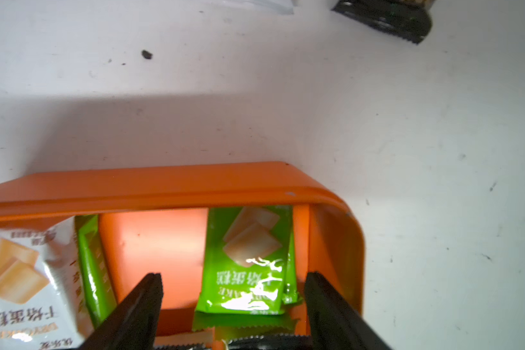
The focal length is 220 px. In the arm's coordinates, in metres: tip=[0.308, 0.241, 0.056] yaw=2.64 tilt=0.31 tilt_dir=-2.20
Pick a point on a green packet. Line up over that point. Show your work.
Green packet: at (242, 260)
Where the gripper would land: (230, 254)
Offset right in the image ≈ 0.007 m
Offset up in the image ≈ -0.003 m
Image right, in the arm's axes = (cos(yaw), sin(yaw)) = (cos(2.64), sin(2.64)) = (-0.877, 0.481)
Image up, in the arm's axes = (-sin(yaw), cos(yaw)) = (-0.481, -0.877)
Move = offset right · image right + offset up · image up = 0.007 · (-0.877, 0.481) + (-0.003) · (-0.481, -0.877) = (-0.005, 0.006) m
Target = tip + move = (0.308, 0.241) + (-0.005, 0.006) = (0.303, 0.247) m
Distance to move = √((-0.005)² + 0.006²) = 0.008 m
Already lined up (within 0.02 m)? 0.008 < 0.02, so yes
